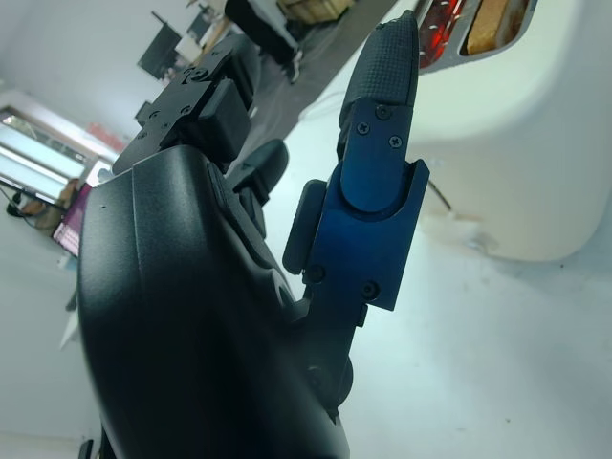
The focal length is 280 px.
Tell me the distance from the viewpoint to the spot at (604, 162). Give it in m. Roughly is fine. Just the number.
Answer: 0.15
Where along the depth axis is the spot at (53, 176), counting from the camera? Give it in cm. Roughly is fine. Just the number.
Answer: 256
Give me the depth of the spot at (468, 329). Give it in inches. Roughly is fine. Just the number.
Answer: 8
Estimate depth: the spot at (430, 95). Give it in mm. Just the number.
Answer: 144
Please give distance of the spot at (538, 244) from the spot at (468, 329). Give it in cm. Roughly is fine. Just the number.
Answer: 8
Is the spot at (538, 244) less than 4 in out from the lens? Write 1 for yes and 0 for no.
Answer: 0
